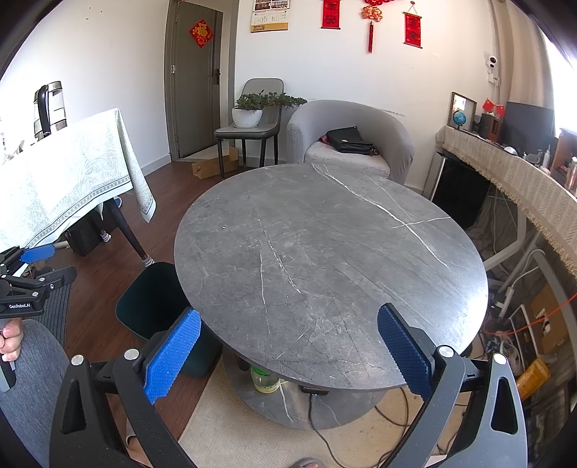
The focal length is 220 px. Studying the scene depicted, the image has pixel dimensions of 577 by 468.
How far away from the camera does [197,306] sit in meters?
0.187

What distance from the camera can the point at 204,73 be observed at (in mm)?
1971

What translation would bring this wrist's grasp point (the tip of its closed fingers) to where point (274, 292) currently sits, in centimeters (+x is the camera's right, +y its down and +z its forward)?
(-1.4, 1.1, 7.9)

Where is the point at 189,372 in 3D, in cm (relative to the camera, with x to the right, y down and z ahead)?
(-29.2, 38.3, 52.7)

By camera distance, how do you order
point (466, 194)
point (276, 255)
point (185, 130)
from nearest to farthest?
1. point (276, 255)
2. point (466, 194)
3. point (185, 130)

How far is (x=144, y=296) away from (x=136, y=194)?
361 mm

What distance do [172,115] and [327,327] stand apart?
2.574 metres

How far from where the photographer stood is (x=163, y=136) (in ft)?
6.306

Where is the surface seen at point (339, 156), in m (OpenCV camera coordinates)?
(0.283, -0.470, 1.121)

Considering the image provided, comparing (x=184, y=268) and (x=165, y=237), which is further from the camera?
(x=165, y=237)

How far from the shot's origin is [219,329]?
6.76 inches

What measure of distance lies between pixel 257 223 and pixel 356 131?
1.394 m

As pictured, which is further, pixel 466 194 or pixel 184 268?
pixel 466 194

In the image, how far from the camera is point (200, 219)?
30.1cm

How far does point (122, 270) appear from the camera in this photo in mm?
863

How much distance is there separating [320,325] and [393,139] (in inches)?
48.07

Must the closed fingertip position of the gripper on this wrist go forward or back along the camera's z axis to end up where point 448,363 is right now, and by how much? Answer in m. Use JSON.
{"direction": "back", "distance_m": 0.076}

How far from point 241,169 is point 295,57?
3.571 ft

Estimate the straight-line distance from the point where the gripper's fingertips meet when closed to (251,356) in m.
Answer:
0.065

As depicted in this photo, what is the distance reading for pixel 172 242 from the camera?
1054 millimetres

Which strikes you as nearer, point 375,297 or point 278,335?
point 278,335

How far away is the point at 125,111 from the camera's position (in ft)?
4.394

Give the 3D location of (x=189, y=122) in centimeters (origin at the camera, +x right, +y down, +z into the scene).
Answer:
(-115.0, -141.0, 213.9)

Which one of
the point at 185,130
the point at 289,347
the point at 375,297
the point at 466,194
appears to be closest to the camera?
the point at 289,347

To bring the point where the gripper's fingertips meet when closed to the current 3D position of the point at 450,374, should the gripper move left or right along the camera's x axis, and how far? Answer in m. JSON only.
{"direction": "right", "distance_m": 0.053}

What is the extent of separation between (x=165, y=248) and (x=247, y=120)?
1.005m

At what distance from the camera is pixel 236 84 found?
59.07 inches
